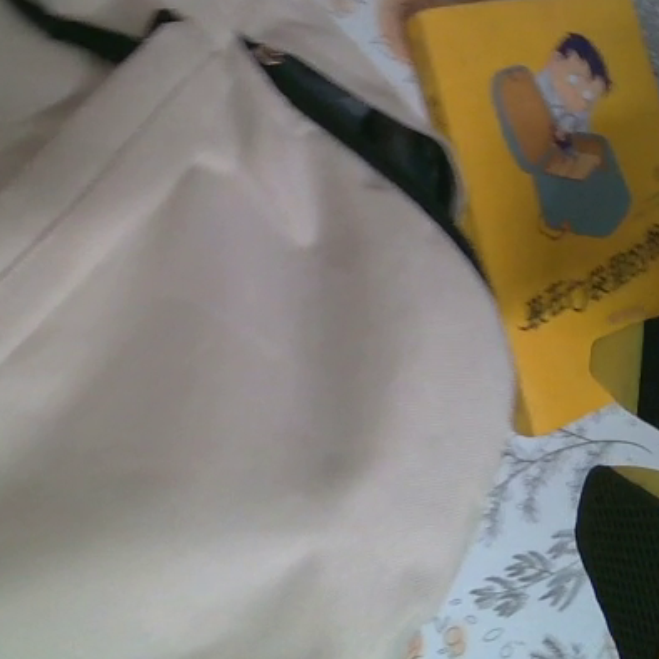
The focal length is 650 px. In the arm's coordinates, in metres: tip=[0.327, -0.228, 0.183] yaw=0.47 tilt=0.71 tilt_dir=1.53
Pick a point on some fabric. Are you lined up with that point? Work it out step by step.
Fabric: pixel (127, 362)
Where the gripper would land if lowered straight down: (115, 430)
Gap right in the picture: about 0.004 m
Gap up in the picture: about 0.021 m
Picture right, in the arm's axes = (cos(yaw), sin(yaw)) = (cos(0.47), sin(0.47)) = (0.892, 0.453)
Picture up, in the arm's axes = (-sin(yaw), cos(yaw)) = (-0.453, 0.892)
Move = gap right * picture right + gap up * picture up = 0.004 * (0.892, 0.453) + 0.021 * (-0.453, 0.892) = (-0.006, 0.021) m
Goal = tip + move = (0.327, -0.228) + (-0.006, 0.021) = (0.321, -0.207) m
Distance to move = sqrt((-0.006)^2 + 0.021^2) = 0.022 m
Lined up (within 0.02 m)? 0.022 >= 0.02, so no
